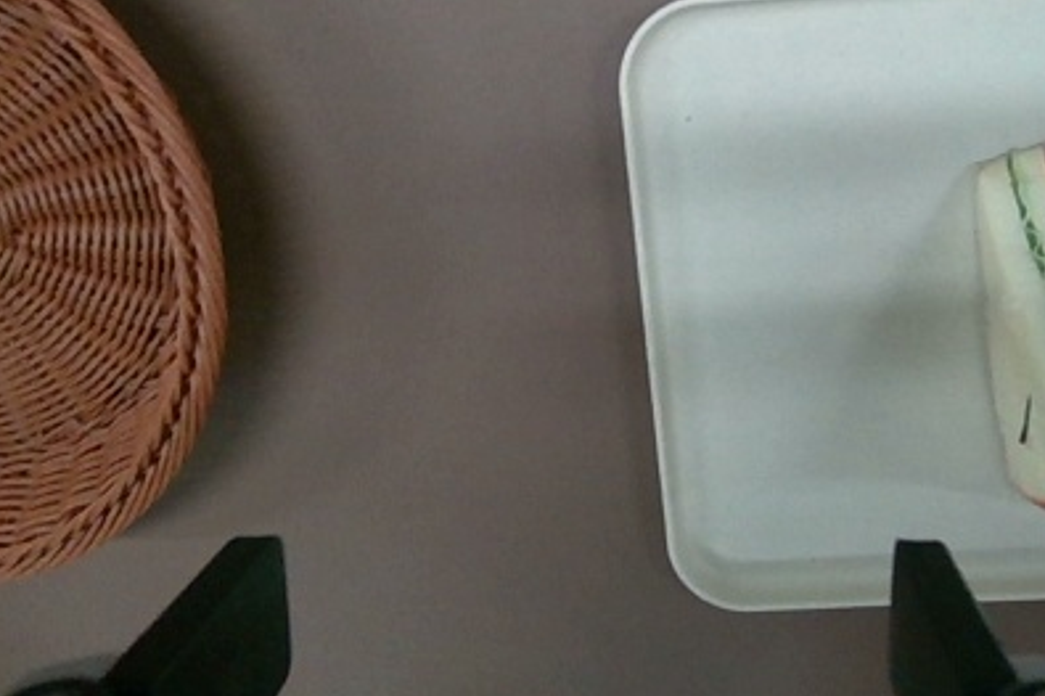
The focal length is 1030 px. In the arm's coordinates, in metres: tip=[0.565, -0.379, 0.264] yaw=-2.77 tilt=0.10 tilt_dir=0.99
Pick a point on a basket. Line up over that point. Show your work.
Basket: at (22, 281)
Spot straight below the gripper: (692, 209)
Gap right in the image ≈ -0.284 m
Gap up in the image ≈ -0.031 m
Image right, in the arm's axes = (cos(yaw), sin(yaw)) = (cos(-2.77), sin(-2.77)) = (-0.932, -0.363)
Image up, in the arm's axes = (-sin(yaw), cos(yaw)) = (0.363, -0.932)
Move = gap right × image right + gap up × image up = -0.284 × (-0.932, -0.363) + (-0.031) × (0.363, -0.932) = (0.253, 0.132) m
Target = tip + move = (0.565, -0.379) + (0.253, 0.132) = (0.818, -0.247) m
Distance to move = √(0.253² + 0.132²) = 0.285 m
Lined up before the move (within 0.02 m)? 0.285 ≥ 0.02, so no
